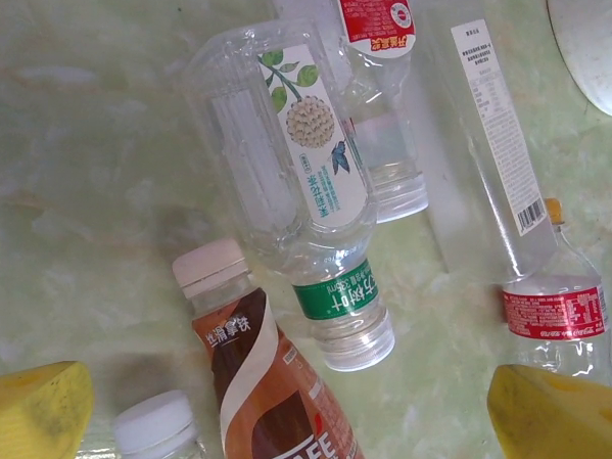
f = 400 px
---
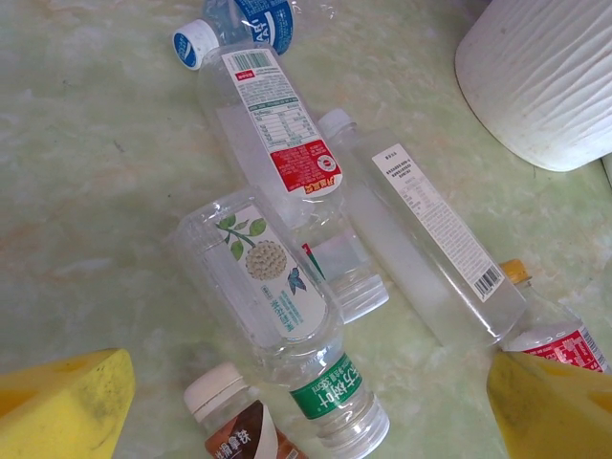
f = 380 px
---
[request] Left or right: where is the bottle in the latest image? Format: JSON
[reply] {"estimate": "right"}
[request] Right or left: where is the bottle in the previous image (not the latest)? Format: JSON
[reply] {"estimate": "right"}
